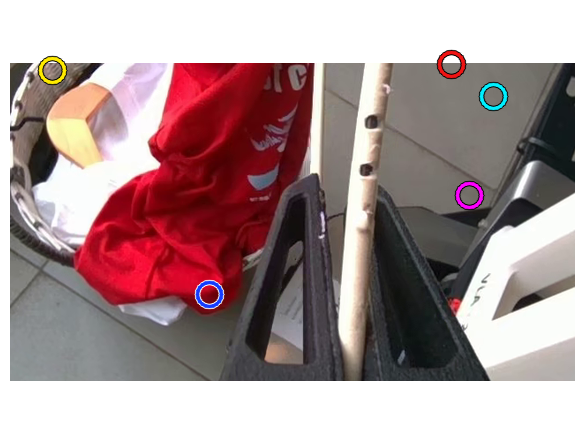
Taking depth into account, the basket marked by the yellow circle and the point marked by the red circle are 91.0 centimetres apart.
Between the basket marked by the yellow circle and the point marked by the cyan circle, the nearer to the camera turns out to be the basket marked by the yellow circle.
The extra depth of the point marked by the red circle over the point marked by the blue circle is 71.2 centimetres.
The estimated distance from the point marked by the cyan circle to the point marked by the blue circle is 94.8 centimetres.
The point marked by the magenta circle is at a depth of 118.0 centimetres.
